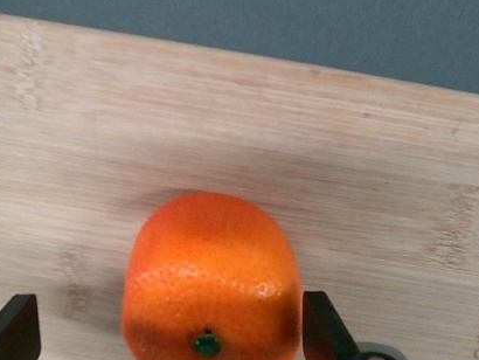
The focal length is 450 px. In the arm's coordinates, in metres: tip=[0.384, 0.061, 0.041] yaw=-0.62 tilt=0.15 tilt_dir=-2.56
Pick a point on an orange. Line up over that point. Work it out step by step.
Orange: pixel (212, 304)
Spot straight below the gripper: (172, 322)
Gap right in the image ≈ 0.015 m
Gap up in the image ≈ 0.020 m
Image right, in the arm's axes = (cos(yaw), sin(yaw)) = (cos(-0.62), sin(-0.62)) = (0.814, -0.581)
Image up, in the arm's axes = (-sin(yaw), cos(yaw)) = (0.581, 0.814)
Move = gap right × image right + gap up × image up = 0.015 × (0.814, -0.581) + 0.020 × (0.581, 0.814) = (0.024, 0.008) m
Goal = tip + move = (0.384, 0.061) + (0.024, 0.008) = (0.408, 0.069) m
Distance to move = √(0.024² + 0.008²) = 0.025 m
Lined up already (within 0.02 m)? 0.025 ≥ 0.02, so no
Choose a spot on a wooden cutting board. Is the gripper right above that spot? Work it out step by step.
Wooden cutting board: pixel (4, 151)
Spot straight below the gripper: (172, 322)
Gap right in the image ≈ -0.073 m
Gap up in the image ≈ 0.056 m
Image right, in the arm's axes = (cos(yaw), sin(yaw)) = (cos(-0.62), sin(-0.62)) = (0.814, -0.581)
Image up, in the arm's axes = (-sin(yaw), cos(yaw)) = (0.581, 0.814)
Move = gap right × image right + gap up × image up = -0.073 × (0.814, -0.581) + 0.056 × (0.581, 0.814) = (-0.027, 0.088) m
Goal = tip + move = (0.384, 0.061) + (-0.027, 0.088) = (0.357, 0.149) m
Distance to move = √((-0.027)² + 0.088²) = 0.092 m
Lined up (within 0.02 m)? 0.092 ≥ 0.02, so no
